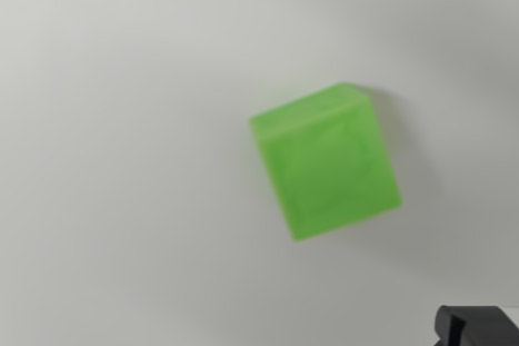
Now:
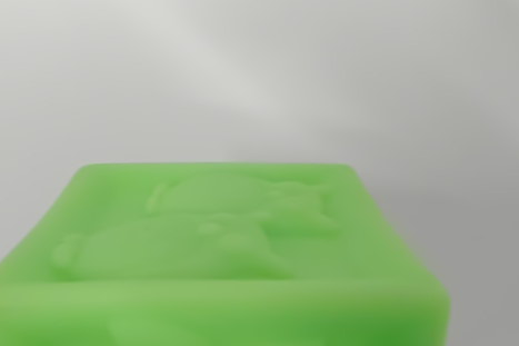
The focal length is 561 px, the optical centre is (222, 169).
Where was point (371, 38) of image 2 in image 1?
[318, 39]
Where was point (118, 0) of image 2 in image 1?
[171, 59]
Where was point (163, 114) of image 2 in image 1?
[212, 115]
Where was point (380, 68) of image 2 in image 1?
[328, 54]
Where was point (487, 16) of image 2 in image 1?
[380, 8]
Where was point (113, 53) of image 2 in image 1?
[176, 89]
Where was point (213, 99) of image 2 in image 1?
[238, 99]
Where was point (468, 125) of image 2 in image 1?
[390, 72]
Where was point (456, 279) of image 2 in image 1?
[412, 167]
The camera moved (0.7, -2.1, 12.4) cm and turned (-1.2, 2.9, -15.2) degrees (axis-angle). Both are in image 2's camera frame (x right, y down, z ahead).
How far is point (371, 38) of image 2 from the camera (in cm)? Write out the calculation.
In image 1: (318, 39)
Lens distortion: small
With the camera's turn undone = (318, 39) rotated by (1.2, -2.9, 15.2) degrees = (322, 54)
Parallax in x = 322 - 371 = -49 px
Pixels from centre = 322 - 222 = 100 px
Depth = (focal length * move right - pixels from centre * move ahead) / parallax = (561 * 0.7 - 100 * 12.4) / (-49) = (392.7 - 1240) / (-49) = -847.3 / (-49) = 17.3 cm
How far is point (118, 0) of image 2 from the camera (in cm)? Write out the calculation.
In image 1: (171, 59)
Lens distortion: small
With the camera's turn undone = (171, 59) rotated by (1.2, -2.9, 15.2) degrees = (175, 33)
Parallax in x = 175 - 118 = 57 px
Pixels from centre = 175 - 222 = -47 px
Depth = (focal length * move right - pixels from centre * move ahead) / parallax = (561 * 0.7 - (-47) * 12.4) / 57 = (392.7 - (-582.8)) / 57 = 975.5 / 57 = 17.1 cm
